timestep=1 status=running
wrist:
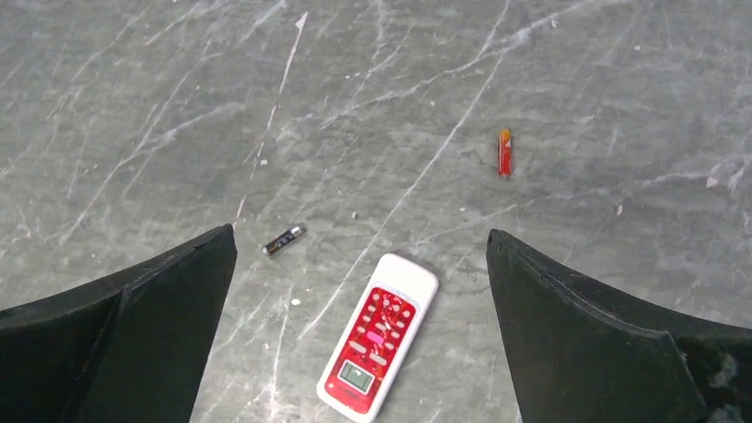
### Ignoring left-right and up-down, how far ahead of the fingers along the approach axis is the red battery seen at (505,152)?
18.5 cm from the fingertips.

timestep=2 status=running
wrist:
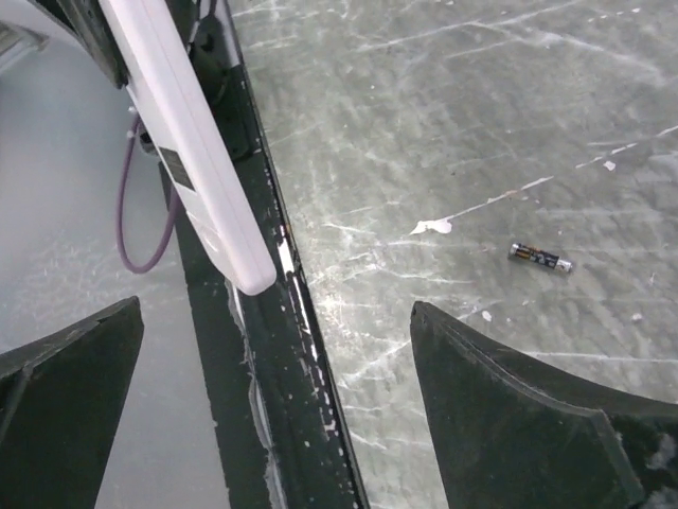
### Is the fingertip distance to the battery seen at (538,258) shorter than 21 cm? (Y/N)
N

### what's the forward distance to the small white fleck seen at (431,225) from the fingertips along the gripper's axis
18.3 cm forward.

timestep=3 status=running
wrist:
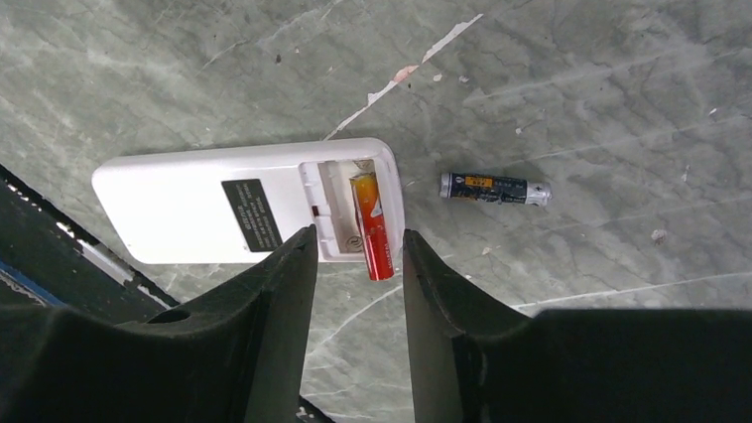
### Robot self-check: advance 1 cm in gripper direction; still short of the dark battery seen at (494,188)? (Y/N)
Y

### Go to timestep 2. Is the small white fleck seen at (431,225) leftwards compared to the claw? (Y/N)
N

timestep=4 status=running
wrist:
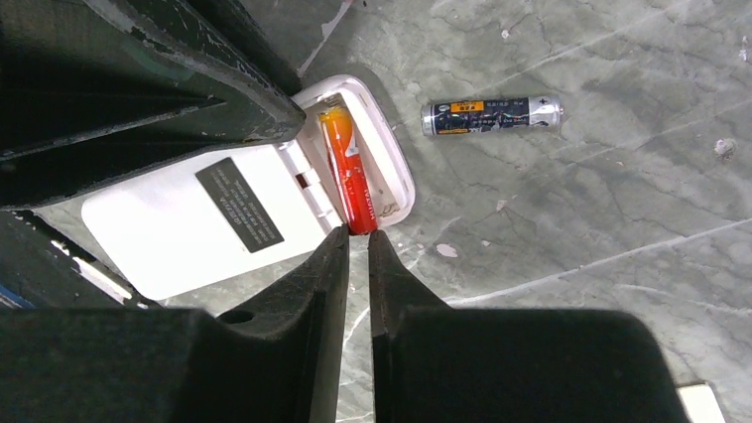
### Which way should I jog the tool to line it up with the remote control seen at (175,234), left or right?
Looks like left.

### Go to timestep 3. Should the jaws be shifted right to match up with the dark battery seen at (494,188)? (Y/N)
Y

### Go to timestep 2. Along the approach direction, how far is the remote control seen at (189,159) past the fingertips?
5.2 cm or so.

